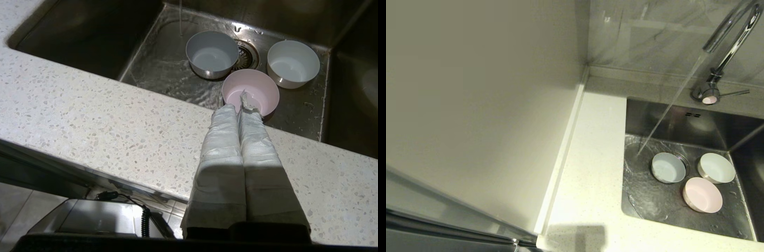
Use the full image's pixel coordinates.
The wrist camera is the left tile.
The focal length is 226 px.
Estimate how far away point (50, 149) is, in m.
0.215
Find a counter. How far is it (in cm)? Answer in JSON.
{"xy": [93, 115], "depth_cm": 23.3}
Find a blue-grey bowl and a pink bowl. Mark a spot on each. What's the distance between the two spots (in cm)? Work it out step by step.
Blue-grey bowl: at (212, 53), depth ≈ 57.1 cm
Pink bowl: at (256, 89), depth ≈ 52.4 cm
Gap in the image plane ≈ 14.3 cm
Depth gap = 57.1 - 52.4 = 4.7 cm
Distance = √(gap in the image plane² + depth gap²) = √(14.3² + 4.7²) = 15.1 cm
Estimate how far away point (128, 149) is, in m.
0.221
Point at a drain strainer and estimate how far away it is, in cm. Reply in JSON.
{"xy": [245, 58], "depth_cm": 57.0}
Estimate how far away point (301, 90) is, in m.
0.545
